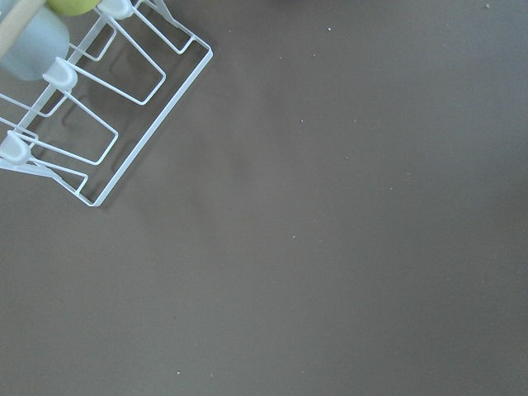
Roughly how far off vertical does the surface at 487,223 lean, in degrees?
90
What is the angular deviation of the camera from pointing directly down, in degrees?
4
